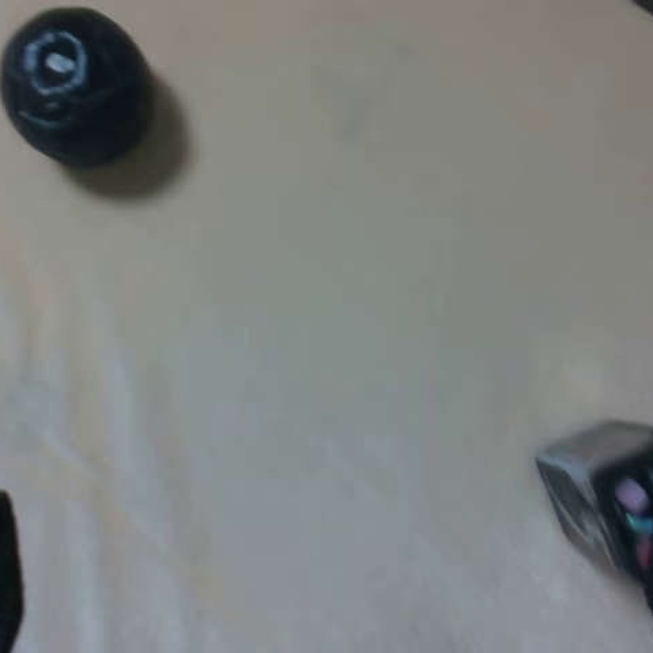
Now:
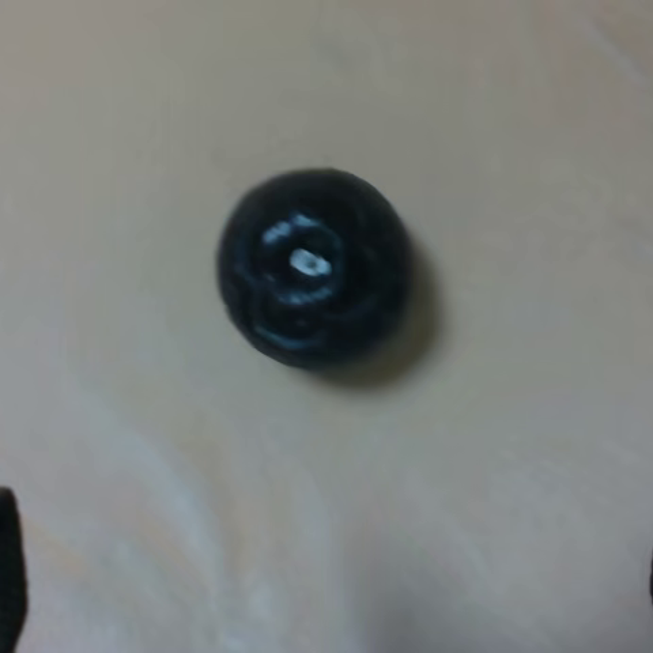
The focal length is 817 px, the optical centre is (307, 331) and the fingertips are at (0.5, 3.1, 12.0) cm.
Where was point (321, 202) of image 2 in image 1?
[69, 22]
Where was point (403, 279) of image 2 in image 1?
[134, 81]
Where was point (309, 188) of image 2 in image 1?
[62, 16]
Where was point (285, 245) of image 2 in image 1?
[41, 51]
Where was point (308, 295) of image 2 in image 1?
[60, 86]
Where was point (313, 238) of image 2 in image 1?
[61, 45]
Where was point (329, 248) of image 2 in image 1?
[73, 51]
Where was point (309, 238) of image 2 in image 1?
[59, 45]
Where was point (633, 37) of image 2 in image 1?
out of view
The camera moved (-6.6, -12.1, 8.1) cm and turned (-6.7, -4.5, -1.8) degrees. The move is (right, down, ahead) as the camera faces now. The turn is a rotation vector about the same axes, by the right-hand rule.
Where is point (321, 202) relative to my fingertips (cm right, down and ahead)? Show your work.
Match in image 1: (69, 22)
Lens distortion: small
With the camera's turn undone = (69, 22) rotated by (6.7, 4.5, 1.8) degrees = (138, -92)
Parallax in y = -92 - 202 = -294 px
Pixels from centre = -92 - 331 = -423 px
Depth = (focal length * move down - pixels from centre * move ahead) / parallax = (817 * (-12.1) - (-423) * 8.1) / (-294) = (-9885.7 - (-3426.3)) / (-294) = -6459.4 / (-294) = 22.0 cm
Right of the camera = (x - centre x) * depth / focal length = (321 - 307) * 22.0 / 817 = 0.4 cm
Down from the camera = (y - centre y) * depth / focal length = (202 - 331) * 22.0 / 817 = -3.5 cm
From the fingertips = (right, down, depth) - fingertips = (0.4, -3.5, 22.0) - (0.5, 3.1, 12.0) = (-0.1, -6.6, 10.0) cm
Would the fingertips close on that exact spot? no
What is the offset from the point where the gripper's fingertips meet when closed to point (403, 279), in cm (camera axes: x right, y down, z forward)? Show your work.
Match in image 1: (134, 81)
Lens distortion: small
With the camera's turn undone = (134, 81) rotated by (6.7, 4.5, 1.8) degrees = (204, -28)
Parallax in y = -28 - 279 = -307 px
Pixels from centre = -28 - 331 = -359 px
Depth = (focal length * move down - pixels from centre * move ahead) / parallax = (817 * (-12.1) - (-359) * 8.1) / (-307) = (-9885.7 - (-2907.9)) / (-307) = -6977.8 / (-307) = 22.7 cm
Right of the camera = (x - centre x) * depth / focal length = (403 - 307) * 22.7 / 817 = 2.7 cm
Down from the camera = (y - centre y) * depth / focal length = (279 - 331) * 22.7 / 817 = -1.4 cm
From the fingertips = (right, down, depth) - fingertips = (2.7, -1.4, 22.7) - (0.5, 3.1, 12.0) = (2.2, -4.5, 10.7) cm
Would the fingertips close on that exact spot? no
